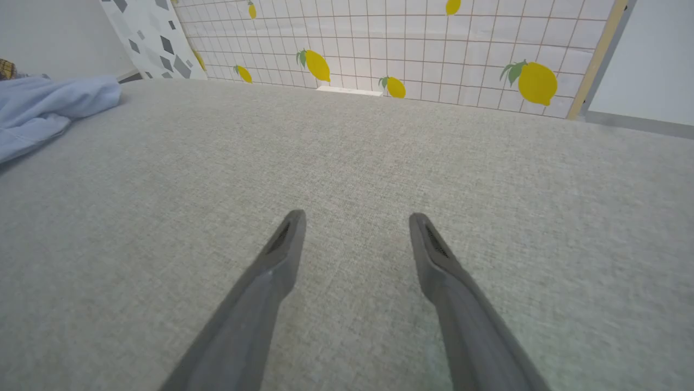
Question: From the camera, how far is point column 556, row 328 in centimetres?
Answer: Maybe 8.6 centimeters.

Question: From the camera, how far is point column 564, row 140 in centimetres?
Answer: Maybe 16.7 centimeters.

Question: From the camera, how far is point column 212, row 13 in centimetres?
Answer: Maybe 87.7 centimeters.

Question: From the camera, how far is point column 535, row 326 in centimetres?
Answer: Maybe 8.8 centimeters.

Question: From the camera, how far is point column 265, row 92 in centimetres?
Answer: Maybe 28.3 centimeters.

Question: From the camera, how far is point column 81, row 235 in centimetres?
Answer: Maybe 14.3 centimeters.

Question: Looking at this photo, what's the depth of point column 77, row 351 in centimetres?
Answer: Estimated at 9.8 centimeters.

